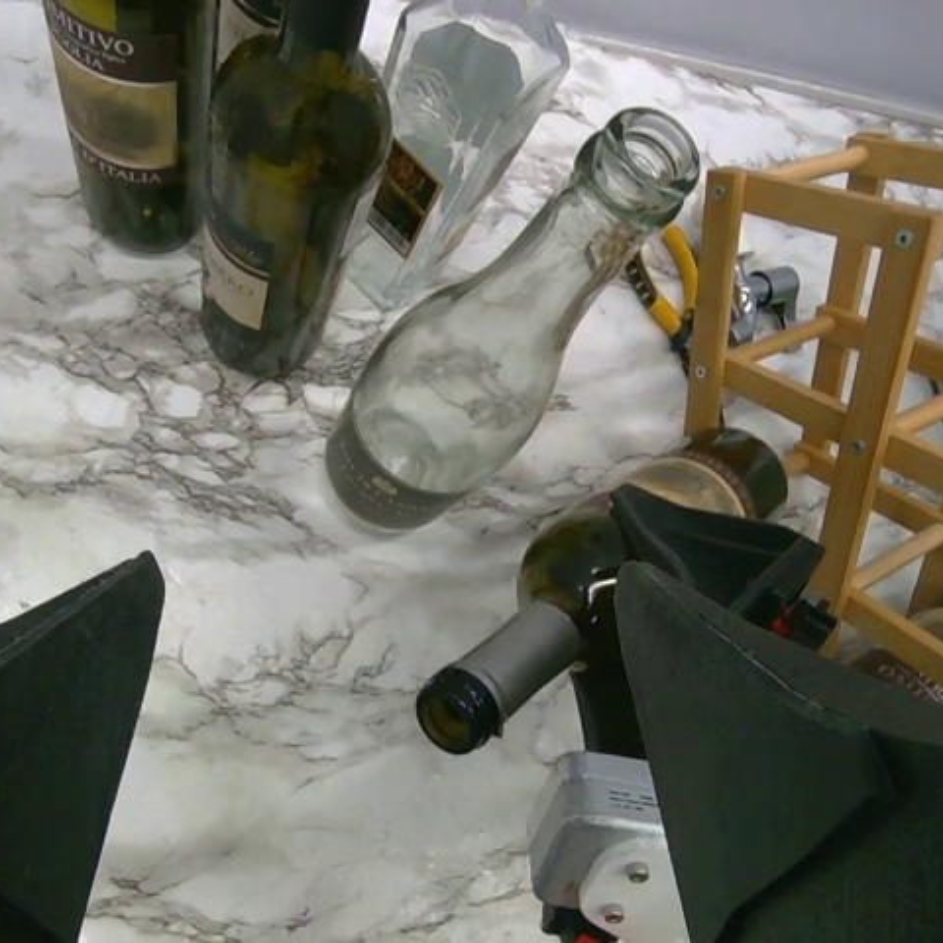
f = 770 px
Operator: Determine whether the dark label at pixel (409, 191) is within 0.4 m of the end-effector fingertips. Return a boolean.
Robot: True
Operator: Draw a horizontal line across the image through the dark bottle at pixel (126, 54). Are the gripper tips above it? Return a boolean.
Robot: False
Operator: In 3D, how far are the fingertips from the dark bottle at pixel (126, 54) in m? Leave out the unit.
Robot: 0.290
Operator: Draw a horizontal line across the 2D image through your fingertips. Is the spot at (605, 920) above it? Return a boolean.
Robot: False
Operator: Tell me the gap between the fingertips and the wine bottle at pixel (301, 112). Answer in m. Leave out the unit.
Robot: 0.211
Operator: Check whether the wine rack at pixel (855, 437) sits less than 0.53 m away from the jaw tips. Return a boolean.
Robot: True
